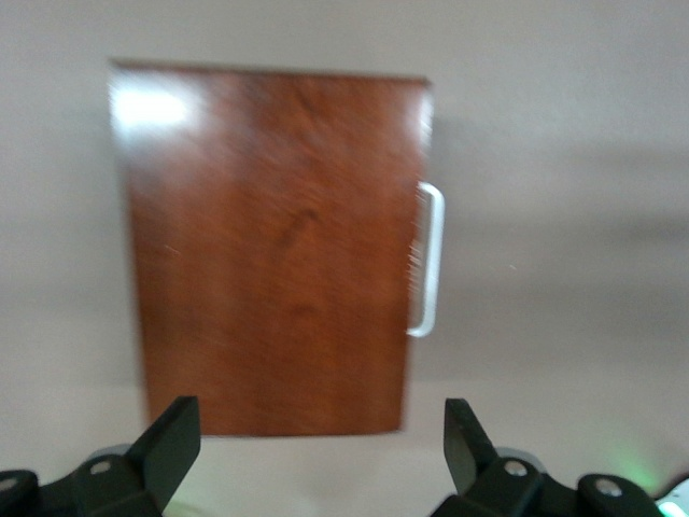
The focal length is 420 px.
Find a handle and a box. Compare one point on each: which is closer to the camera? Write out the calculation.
Handle: at (427, 257), depth ≈ 61.1 cm
Box: at (275, 247), depth ≈ 37.0 cm
Comparison: 37.0 < 61.1
Answer: box
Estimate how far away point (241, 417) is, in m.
0.41
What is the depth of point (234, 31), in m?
0.52
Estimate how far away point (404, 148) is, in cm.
35.9
